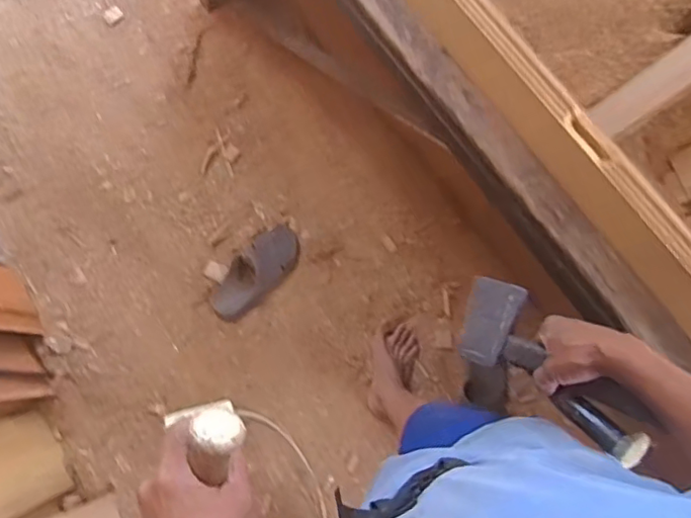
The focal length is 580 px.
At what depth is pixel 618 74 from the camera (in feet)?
3.896

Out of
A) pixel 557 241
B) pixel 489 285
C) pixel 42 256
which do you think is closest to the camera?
pixel 489 285

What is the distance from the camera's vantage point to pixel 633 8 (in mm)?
1229

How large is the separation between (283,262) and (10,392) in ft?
2.247

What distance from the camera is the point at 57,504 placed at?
126.1 cm

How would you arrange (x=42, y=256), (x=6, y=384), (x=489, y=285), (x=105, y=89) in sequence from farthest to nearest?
(x=105, y=89) → (x=42, y=256) → (x=6, y=384) → (x=489, y=285)

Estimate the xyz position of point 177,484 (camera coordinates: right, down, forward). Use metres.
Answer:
(-0.136, 0.182, 0.461)

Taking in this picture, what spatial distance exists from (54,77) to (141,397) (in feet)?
3.116

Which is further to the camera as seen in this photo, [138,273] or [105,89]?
[105,89]

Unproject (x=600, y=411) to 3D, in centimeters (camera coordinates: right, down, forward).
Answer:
(29.5, 17.7, 68.9)

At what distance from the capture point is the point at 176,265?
4.793 ft

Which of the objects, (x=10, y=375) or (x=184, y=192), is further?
(x=184, y=192)

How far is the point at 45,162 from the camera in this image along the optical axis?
153.0cm

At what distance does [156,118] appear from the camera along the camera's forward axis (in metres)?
1.571

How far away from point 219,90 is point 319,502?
1083mm

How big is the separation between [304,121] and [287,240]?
0.329 meters

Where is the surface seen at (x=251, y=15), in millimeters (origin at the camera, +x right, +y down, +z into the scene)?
(-257, -660, 1561)

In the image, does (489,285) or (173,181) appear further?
(173,181)

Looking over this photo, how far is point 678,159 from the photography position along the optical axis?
1.172 m

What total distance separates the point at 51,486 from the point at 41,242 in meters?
0.595

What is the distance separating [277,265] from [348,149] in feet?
1.181

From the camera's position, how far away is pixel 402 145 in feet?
4.906

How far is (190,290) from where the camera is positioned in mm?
1443
